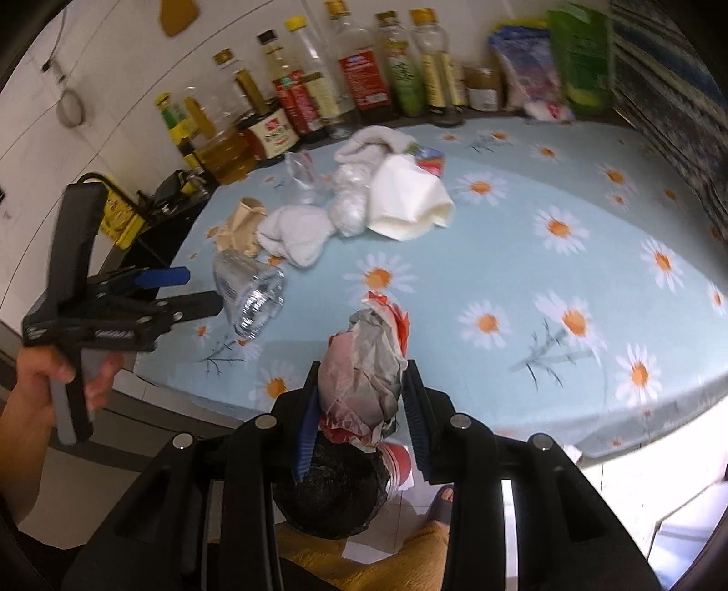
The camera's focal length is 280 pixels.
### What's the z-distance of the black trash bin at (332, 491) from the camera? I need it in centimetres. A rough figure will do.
54

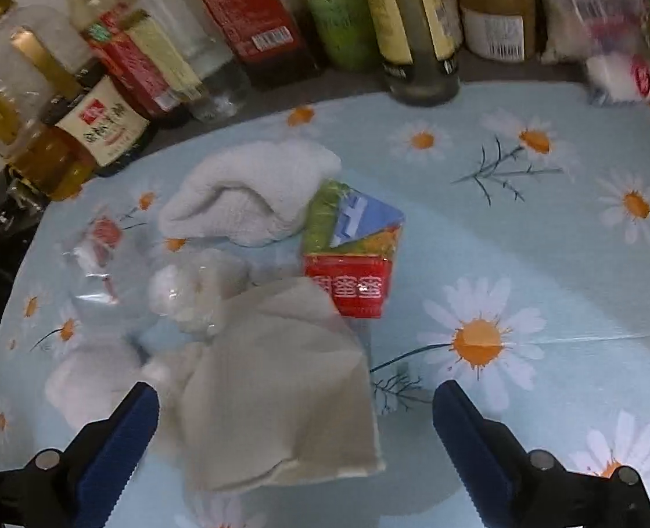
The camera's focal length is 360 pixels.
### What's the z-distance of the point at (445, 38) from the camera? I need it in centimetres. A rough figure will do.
18

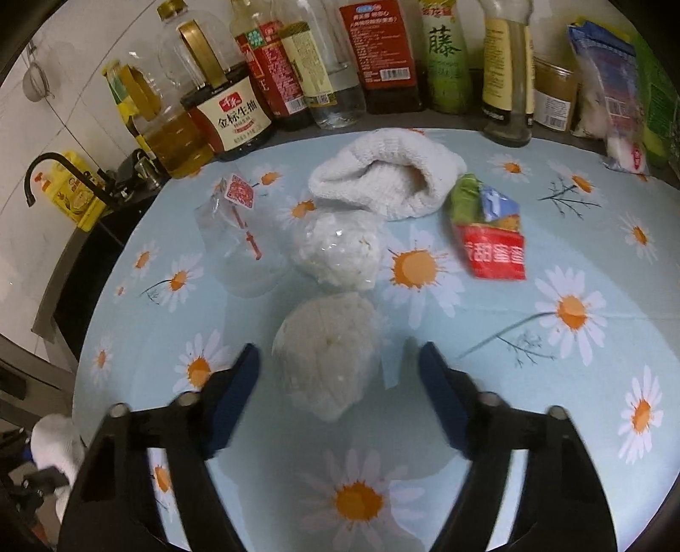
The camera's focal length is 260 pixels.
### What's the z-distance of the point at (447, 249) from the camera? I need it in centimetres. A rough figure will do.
15

